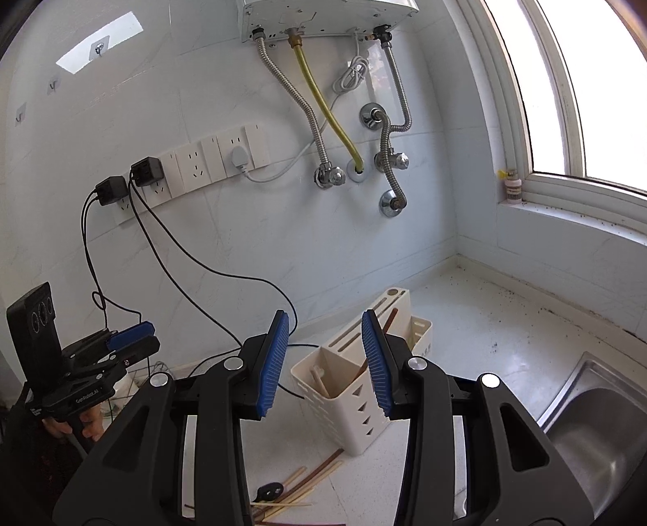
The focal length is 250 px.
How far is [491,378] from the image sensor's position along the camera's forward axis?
0.210 feet

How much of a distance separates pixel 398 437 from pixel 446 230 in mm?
551

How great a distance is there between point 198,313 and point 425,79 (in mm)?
807

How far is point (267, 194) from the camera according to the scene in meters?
0.477

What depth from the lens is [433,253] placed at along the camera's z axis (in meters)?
0.663

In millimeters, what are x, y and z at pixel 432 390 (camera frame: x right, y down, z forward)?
(32, 38, 64)

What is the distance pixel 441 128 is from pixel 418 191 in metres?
0.198

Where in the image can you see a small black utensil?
(270,491)

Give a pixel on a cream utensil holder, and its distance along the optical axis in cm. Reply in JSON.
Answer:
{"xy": [362, 382], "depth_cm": 25.4}

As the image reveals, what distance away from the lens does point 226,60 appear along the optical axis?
35.5cm

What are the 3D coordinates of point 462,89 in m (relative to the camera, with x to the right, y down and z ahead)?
(0.333, -0.411, 0.428)

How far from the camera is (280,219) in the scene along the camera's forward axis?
0.503m

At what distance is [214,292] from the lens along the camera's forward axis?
0.505m

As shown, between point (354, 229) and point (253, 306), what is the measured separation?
0.287 metres

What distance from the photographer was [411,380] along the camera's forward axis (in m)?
0.072

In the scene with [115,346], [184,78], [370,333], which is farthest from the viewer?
[184,78]

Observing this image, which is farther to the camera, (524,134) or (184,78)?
(524,134)

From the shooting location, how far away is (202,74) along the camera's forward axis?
352mm

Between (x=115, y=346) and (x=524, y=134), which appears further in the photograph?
(x=524, y=134)

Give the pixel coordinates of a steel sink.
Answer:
(604, 431)
